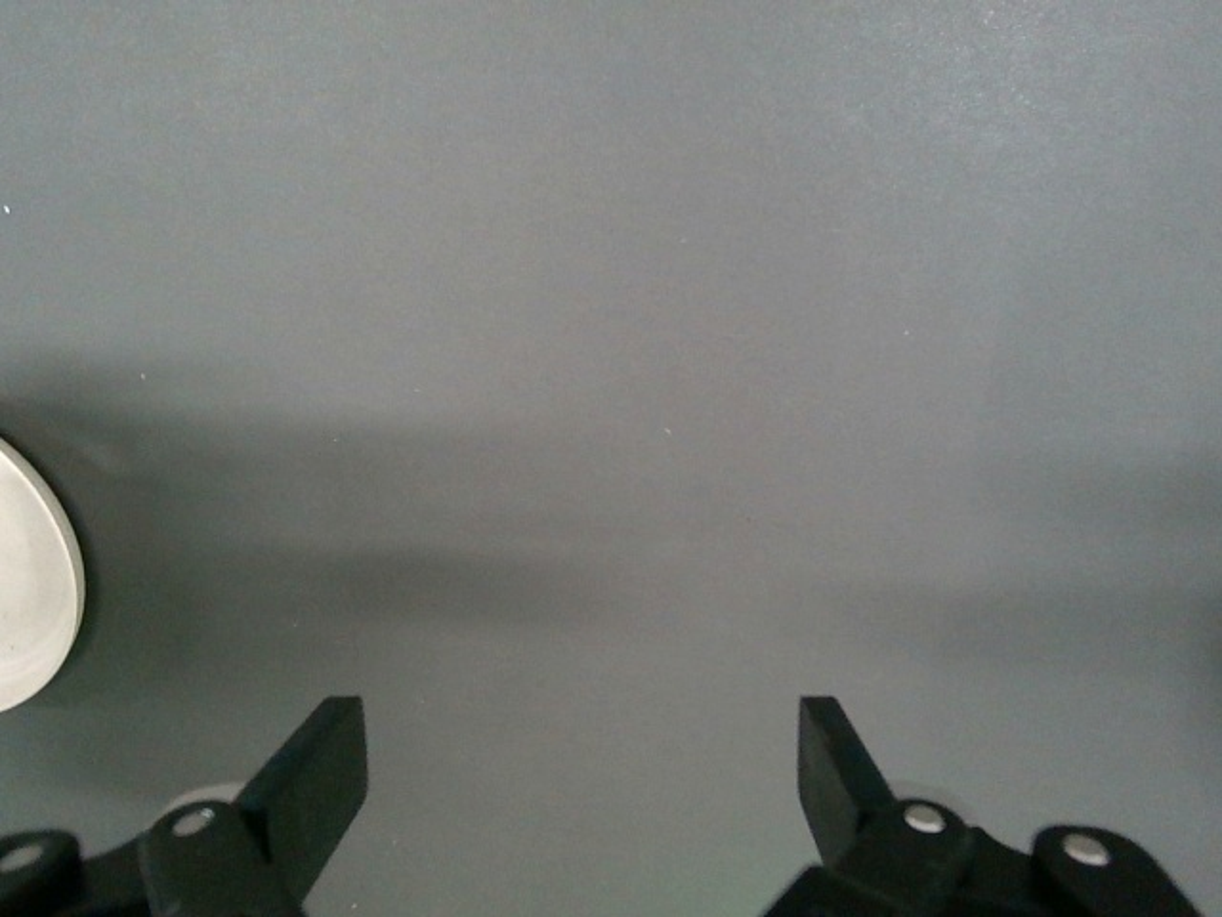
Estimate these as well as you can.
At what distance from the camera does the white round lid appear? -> about 413 millimetres
